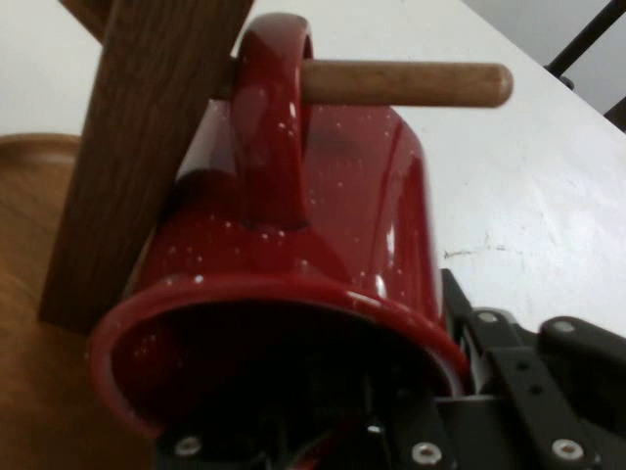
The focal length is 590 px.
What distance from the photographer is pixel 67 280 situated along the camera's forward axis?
179 mm

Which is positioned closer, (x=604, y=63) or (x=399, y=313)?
(x=399, y=313)

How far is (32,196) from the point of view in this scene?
227mm

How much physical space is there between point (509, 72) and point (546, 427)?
0.07 metres

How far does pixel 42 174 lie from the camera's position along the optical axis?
234mm

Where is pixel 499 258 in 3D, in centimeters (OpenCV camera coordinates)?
(11.2, 1.5, 35.8)

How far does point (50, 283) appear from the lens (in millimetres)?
183

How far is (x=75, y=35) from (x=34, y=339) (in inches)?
6.65

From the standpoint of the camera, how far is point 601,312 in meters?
0.38

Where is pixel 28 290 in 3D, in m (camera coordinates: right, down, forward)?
(-0.099, 0.020, 0.209)

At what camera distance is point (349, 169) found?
6.09 inches

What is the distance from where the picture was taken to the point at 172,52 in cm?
11.4

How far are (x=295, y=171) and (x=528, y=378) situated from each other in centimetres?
6.3

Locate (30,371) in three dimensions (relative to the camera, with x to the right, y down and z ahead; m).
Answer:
(-0.092, 0.045, 0.194)

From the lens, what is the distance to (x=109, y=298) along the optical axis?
185mm

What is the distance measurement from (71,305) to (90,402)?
3.4 cm

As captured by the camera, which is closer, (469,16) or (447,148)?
(447,148)

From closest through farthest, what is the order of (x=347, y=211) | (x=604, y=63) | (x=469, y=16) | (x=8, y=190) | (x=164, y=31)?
(x=164, y=31) → (x=347, y=211) → (x=8, y=190) → (x=469, y=16) → (x=604, y=63)

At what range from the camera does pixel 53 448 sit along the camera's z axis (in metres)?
0.19

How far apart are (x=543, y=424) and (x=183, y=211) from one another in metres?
0.09

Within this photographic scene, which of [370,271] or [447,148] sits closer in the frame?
[370,271]

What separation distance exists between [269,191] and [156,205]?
0.03 metres

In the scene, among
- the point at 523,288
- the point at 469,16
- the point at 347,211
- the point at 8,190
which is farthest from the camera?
the point at 469,16
